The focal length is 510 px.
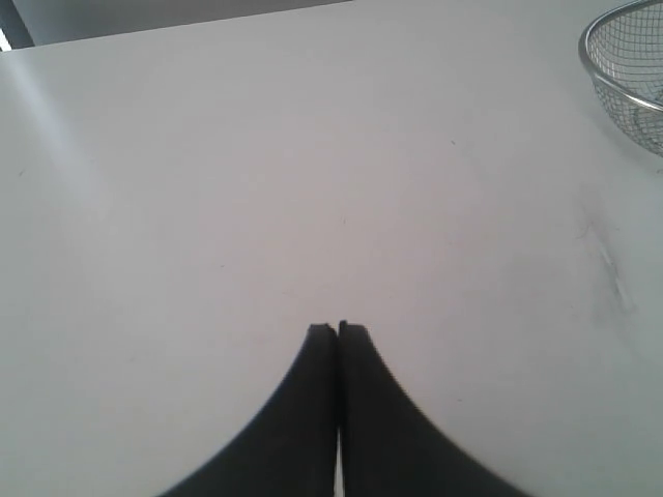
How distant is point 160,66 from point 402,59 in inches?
10.86

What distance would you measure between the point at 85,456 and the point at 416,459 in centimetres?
22.8

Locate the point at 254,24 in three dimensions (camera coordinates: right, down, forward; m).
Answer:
(-0.096, -0.257, 0.655)

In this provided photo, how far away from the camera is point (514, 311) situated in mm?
279

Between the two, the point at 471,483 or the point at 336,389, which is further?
the point at 336,389

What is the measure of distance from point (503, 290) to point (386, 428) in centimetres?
23.4

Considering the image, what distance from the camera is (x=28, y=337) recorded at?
0.300m

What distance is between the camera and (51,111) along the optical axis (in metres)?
0.531

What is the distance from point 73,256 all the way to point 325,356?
30.8 cm

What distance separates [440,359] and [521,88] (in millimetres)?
300

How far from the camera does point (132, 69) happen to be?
590 mm

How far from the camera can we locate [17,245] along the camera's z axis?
1.198 feet

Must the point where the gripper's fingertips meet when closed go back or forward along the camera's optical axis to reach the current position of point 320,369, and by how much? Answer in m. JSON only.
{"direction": "back", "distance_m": 0.026}

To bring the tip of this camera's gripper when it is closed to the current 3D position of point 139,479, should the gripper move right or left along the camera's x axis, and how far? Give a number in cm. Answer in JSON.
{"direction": "left", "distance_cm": 8.6}

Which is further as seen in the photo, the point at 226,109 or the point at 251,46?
the point at 251,46

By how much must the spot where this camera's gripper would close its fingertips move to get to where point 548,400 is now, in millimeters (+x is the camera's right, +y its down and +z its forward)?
(100, 49, 118)

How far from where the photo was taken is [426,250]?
0.321m

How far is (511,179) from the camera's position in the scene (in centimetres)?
36.5

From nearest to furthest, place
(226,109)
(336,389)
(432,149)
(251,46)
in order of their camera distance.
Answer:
(336,389)
(432,149)
(226,109)
(251,46)

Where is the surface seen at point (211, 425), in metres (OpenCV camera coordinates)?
(-0.056, 0.096, 0.246)

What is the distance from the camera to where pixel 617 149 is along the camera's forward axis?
1.240 ft

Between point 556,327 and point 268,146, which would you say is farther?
point 268,146

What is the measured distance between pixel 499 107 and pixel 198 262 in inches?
11.25

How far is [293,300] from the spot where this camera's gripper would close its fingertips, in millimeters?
182

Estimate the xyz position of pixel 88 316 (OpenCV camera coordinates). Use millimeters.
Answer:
(-144, 54, 308)

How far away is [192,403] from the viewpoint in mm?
256

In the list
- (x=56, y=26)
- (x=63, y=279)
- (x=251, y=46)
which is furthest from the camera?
(x=56, y=26)
